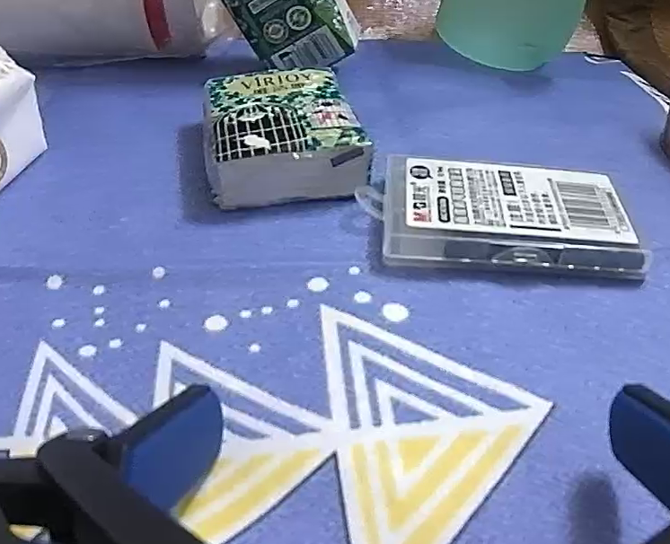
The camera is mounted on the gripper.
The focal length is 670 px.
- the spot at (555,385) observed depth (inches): 6.7
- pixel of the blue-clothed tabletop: (498,339)
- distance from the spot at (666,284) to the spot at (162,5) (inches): 10.7
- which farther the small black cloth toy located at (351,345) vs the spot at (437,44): no small black cloth toy visible
